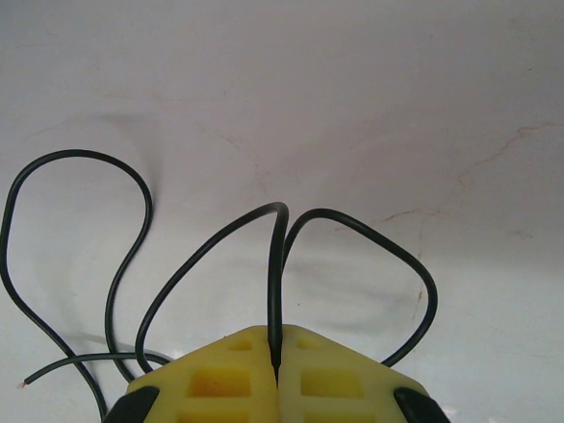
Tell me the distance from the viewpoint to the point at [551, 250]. 14.7 centimeters.
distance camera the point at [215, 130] 17.5 centimeters.
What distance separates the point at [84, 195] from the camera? 19.2 centimeters.
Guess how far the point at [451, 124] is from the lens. 15.3 centimeters.
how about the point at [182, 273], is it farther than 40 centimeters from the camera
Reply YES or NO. NO.
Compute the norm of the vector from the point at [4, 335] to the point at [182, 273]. 11.8 centimeters.
